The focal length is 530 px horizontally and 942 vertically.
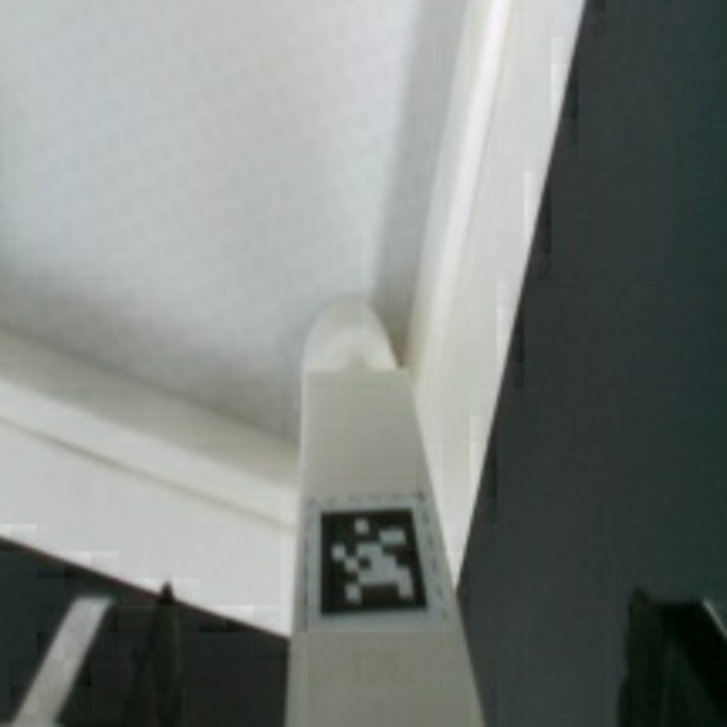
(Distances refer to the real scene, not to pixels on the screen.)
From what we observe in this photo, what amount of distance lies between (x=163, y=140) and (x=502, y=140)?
0.109m

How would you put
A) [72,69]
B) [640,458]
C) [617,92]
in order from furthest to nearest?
1. [640,458]
2. [617,92]
3. [72,69]

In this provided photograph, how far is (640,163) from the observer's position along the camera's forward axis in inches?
7.86

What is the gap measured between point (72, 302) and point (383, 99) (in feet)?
0.367

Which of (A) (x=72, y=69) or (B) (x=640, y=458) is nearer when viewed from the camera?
(A) (x=72, y=69)

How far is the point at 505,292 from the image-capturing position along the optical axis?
0.171 metres

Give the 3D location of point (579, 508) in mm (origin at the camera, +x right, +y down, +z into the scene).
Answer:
(89, 34, 220)

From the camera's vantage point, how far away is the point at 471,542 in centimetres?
21.6

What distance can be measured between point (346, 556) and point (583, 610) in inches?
6.21

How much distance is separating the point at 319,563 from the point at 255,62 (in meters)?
0.108

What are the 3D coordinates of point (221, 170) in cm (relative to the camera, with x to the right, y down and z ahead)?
(-4.8, -3.7, 18.0)

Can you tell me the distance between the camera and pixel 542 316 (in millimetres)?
205

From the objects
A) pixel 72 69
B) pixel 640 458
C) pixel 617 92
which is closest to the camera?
pixel 72 69

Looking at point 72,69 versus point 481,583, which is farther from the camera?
point 481,583

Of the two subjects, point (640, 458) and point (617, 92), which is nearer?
point (617, 92)

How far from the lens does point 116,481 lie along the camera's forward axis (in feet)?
0.549

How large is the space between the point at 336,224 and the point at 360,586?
100mm

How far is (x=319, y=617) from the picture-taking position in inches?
3.87

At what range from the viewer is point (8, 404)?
6.31 inches

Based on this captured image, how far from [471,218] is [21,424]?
0.463 feet

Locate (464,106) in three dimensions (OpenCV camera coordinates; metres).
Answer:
(0.032, -0.045, 0.167)

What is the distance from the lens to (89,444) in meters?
0.164

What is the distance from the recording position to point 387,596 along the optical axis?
101 mm
